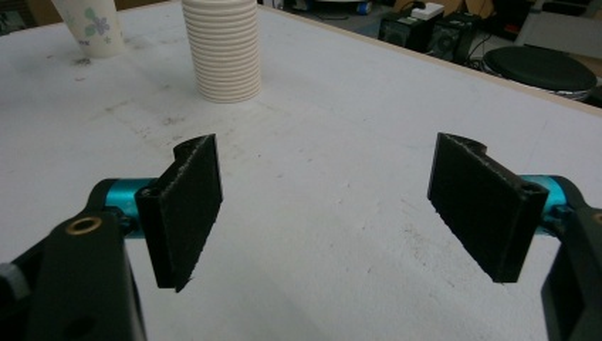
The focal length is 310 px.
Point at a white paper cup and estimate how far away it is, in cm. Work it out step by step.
Position in the image: (88, 16)
Endpoints: (72, 30), (117, 19)
Apparent size = √((117 - 72)² + (30 - 19)²) = 46 px
True size ≈ 5.6 cm
Distance from the camera = focal length × true size / apparent size = 310 × 5.6 / 46 = 37.7 cm
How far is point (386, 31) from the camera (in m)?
1.525
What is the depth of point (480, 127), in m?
0.315
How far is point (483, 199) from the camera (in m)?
0.084
